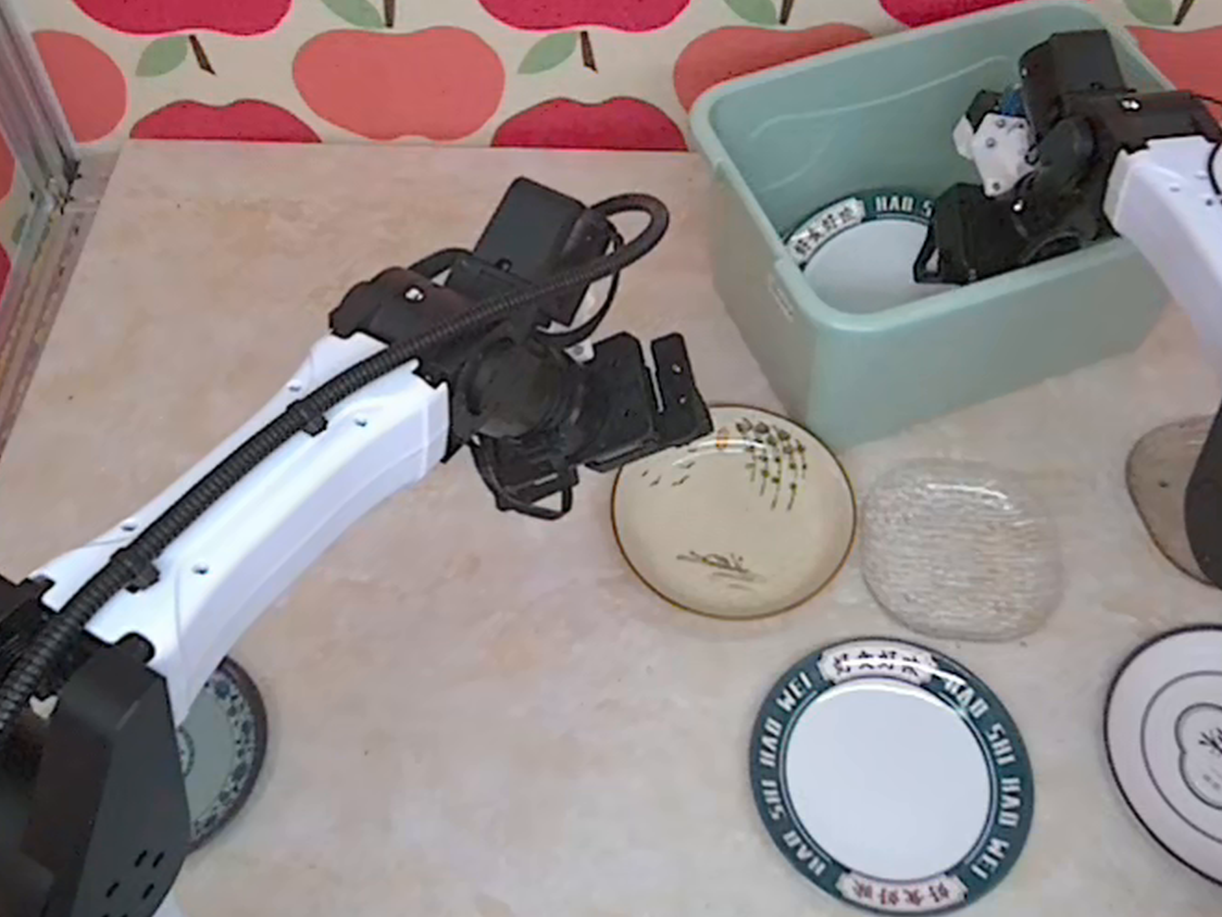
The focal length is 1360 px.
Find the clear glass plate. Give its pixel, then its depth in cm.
(965, 551), 98.8 cm
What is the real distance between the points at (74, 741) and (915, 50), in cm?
82.3
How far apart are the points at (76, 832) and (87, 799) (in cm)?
1.6
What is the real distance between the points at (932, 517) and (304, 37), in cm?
66.1
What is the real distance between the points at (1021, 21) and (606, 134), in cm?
38.1
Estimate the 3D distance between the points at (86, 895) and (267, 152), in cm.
86.7
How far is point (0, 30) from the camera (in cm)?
112.9
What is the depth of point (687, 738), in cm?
90.3
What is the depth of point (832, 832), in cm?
85.0
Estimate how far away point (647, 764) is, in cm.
89.5
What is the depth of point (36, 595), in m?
0.471
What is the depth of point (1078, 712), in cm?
91.2
